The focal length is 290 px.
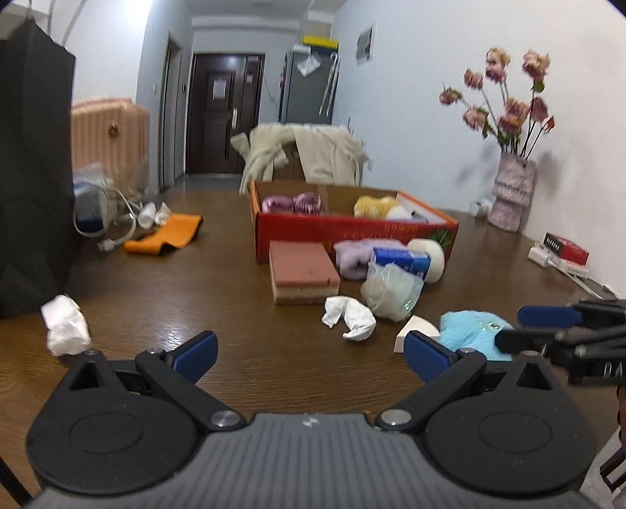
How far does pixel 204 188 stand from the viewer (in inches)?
146.66

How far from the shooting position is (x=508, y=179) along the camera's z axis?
0.704m

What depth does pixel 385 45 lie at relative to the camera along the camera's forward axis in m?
1.603

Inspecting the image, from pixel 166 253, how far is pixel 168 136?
396.6cm

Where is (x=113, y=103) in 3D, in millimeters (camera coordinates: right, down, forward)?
(-402, -319, 425)

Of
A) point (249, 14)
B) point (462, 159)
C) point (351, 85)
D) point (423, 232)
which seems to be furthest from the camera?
point (249, 14)

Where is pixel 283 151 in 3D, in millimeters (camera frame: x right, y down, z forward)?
(-123, -474, 1205)

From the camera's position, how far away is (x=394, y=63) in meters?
1.542

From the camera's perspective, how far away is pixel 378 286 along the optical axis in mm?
287

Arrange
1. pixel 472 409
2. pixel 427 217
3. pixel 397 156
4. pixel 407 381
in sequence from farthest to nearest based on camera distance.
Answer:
pixel 397 156, pixel 427 217, pixel 407 381, pixel 472 409

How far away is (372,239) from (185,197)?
1.595ft

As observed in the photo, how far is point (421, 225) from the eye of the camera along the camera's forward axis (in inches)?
16.55

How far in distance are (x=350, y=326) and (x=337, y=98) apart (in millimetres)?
3035

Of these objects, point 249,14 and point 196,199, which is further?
point 249,14

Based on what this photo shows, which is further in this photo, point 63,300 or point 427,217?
point 427,217

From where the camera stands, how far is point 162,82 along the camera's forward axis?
274.3 centimetres

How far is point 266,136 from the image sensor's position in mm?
1165

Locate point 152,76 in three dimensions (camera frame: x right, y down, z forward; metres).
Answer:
(-1.675, -1.934, 2.281)

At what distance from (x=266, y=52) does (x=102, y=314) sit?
4.903m

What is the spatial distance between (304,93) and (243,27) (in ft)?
7.448

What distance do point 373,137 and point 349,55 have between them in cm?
114.6

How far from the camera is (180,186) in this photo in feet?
12.271

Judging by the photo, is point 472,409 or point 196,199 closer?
point 472,409
